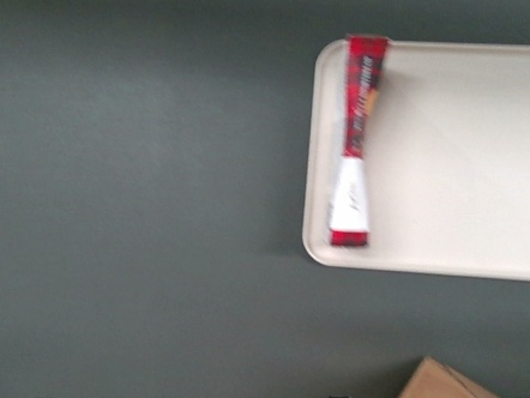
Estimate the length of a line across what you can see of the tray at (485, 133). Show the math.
Actual size ≈ 26.8 cm
Edge pixels: (452, 274), (459, 45)
Size in pixels = √((459 − 452)² + (274 − 45)²) = 229 px
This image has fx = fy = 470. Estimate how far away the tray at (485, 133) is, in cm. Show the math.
Depth = focal length × actual size / size in pixels = 470 × 26.8 / 229 = 55.0 cm
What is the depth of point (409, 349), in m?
0.584
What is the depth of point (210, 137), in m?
0.577
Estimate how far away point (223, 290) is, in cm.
59.9
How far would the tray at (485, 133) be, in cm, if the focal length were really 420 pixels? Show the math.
Depth = focal length × actual size / size in pixels = 420 × 26.8 / 229 = 49.2 cm
